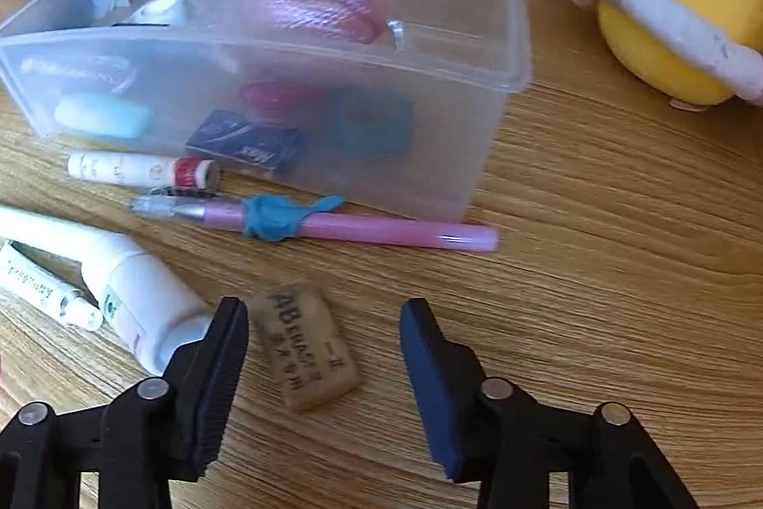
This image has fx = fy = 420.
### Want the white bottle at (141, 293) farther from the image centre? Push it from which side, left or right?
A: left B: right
B

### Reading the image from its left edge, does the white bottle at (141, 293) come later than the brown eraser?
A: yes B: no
B

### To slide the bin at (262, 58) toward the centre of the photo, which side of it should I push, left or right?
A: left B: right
A

